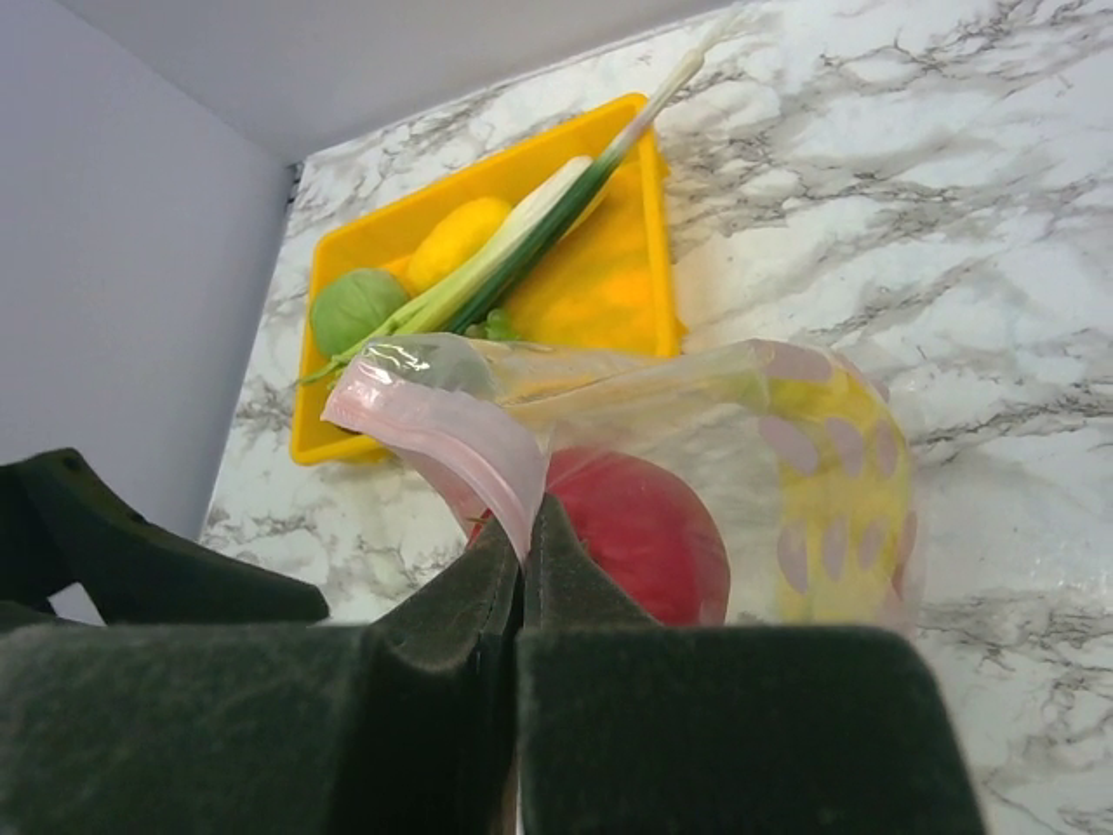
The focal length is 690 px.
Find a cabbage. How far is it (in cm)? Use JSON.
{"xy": [360, 300], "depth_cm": 60.4}
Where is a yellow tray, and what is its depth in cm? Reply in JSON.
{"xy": [600, 291], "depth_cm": 57.1}
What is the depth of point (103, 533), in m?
0.244
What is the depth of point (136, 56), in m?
0.770
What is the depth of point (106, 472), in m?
0.725
